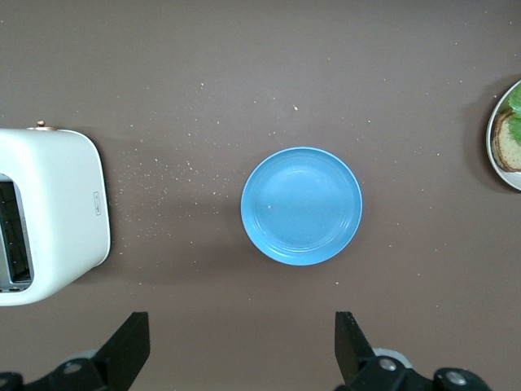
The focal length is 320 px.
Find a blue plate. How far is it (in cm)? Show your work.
Position in the image: (302, 205)
Opposite edges: (240, 206), (362, 206)
Apparent size = 362 − 240 = 122 px
True size ≈ 19.9 cm
Depth = focal length × true size / apparent size = 320 × 19.9 / 122 = 52.2 cm
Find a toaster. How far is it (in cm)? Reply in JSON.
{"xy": [57, 212], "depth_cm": 39.8}
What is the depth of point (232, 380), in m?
0.600
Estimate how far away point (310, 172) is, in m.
0.520
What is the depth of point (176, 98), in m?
0.508
